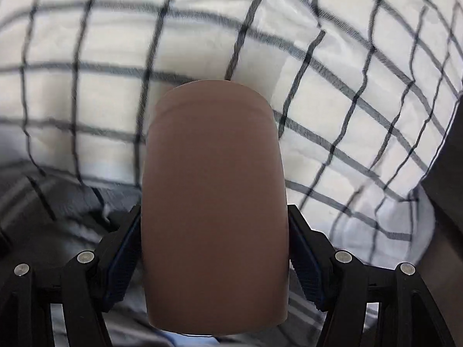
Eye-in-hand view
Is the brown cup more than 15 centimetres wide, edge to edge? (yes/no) no
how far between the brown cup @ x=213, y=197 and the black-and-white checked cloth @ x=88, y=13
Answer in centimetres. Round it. 16 centimetres
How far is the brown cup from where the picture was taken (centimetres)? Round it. 8 centimetres
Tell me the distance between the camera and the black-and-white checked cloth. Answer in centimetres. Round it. 14 centimetres
